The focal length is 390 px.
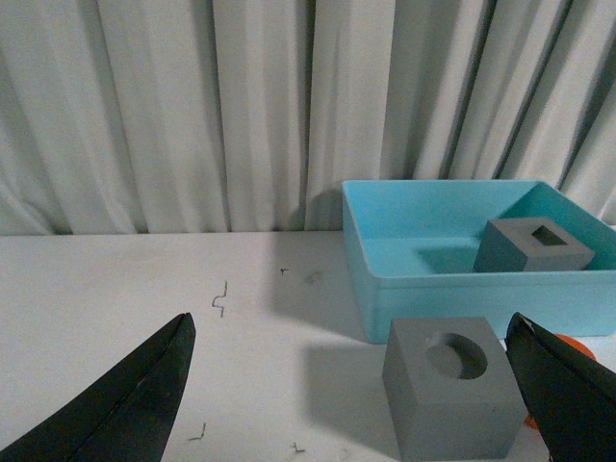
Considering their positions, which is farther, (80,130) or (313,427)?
(80,130)

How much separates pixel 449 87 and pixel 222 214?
0.382 m

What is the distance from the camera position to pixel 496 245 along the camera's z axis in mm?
497

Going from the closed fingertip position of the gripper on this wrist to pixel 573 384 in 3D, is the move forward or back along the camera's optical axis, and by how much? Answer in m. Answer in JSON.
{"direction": "back", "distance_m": 0.024}

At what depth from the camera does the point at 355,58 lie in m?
0.477

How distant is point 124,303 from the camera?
489 millimetres

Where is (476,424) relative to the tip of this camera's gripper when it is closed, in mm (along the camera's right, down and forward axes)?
(120, 122, 188)

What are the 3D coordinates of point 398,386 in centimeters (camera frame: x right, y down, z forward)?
(7.8, 12.8, 32.7)

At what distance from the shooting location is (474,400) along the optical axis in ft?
0.906

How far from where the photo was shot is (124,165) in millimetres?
563

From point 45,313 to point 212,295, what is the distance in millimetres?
204

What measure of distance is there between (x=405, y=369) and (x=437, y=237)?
0.362m

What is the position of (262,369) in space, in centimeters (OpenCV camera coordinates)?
(-4.8, 13.9, 40.3)

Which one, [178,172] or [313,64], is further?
[178,172]

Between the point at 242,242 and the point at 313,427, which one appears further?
the point at 242,242

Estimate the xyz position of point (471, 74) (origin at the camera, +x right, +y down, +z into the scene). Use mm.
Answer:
(225, -223, 525)

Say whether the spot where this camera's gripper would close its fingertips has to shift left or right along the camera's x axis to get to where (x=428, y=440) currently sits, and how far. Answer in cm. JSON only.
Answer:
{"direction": "right", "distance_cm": 8.6}

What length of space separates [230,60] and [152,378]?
46.6 centimetres

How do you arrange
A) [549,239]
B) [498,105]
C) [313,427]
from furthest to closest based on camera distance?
[498,105] → [549,239] → [313,427]

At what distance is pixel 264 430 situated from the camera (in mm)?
345

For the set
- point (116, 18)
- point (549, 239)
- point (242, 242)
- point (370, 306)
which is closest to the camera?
point (370, 306)

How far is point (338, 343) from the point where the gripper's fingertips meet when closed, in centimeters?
34.9

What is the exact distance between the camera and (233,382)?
15.31 inches

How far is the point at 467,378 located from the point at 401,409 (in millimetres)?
59

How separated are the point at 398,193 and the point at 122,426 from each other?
55.1cm

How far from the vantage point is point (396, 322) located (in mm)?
346

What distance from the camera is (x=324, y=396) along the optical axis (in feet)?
1.235
